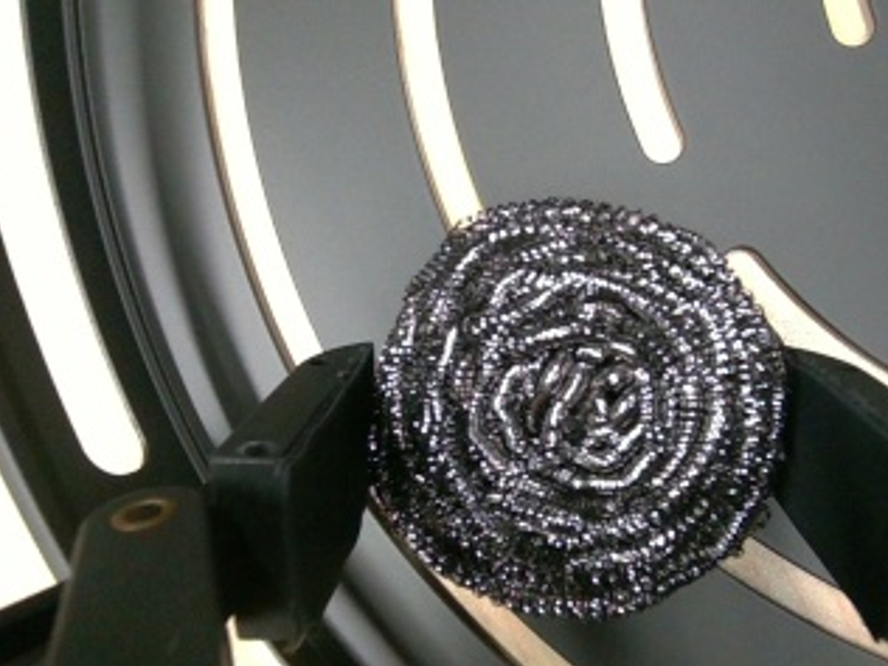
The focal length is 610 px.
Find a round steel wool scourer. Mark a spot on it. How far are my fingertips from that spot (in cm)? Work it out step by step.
Where the fingertips would meet: pixel (558, 372), depth: about 11.2 cm
Round steel wool scourer: pixel (574, 456), depth: about 8.0 cm
Ahead = object depth - fingertip depth = 8.0 - 11.2 = -3.2 cm
Right of the fingertips: about 0.0 cm
Down from the fingertips: about 0.9 cm
Total distance = sqrt(ahead^2 + right^2 + down^2) = sqrt((-3.2)^2 + 0.0^2 + 0.9^2) = 3.3 cm
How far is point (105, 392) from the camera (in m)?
0.13
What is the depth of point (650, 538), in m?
0.08
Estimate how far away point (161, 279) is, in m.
0.12
